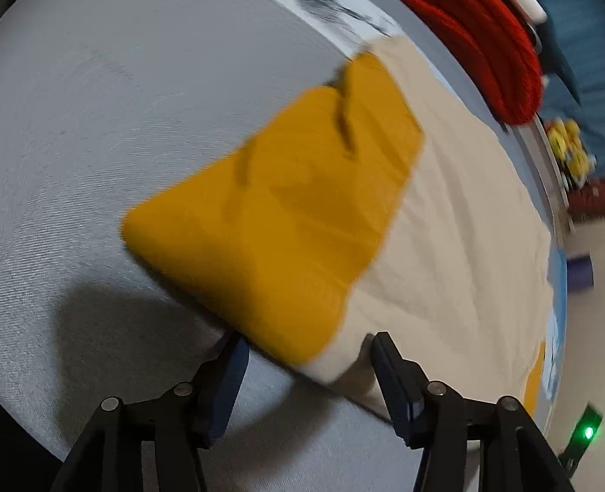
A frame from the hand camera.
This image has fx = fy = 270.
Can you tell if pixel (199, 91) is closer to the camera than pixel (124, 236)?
no
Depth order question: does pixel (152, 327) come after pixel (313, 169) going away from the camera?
no
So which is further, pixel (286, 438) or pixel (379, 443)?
pixel (379, 443)
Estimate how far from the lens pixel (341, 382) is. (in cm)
roughly 12.5 centimeters
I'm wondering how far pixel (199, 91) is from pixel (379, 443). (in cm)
roughly 27.4 centimeters
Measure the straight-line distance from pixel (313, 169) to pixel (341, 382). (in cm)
roughly 11.3 centimeters
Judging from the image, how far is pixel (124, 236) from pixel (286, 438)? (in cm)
roughly 13.7 centimeters
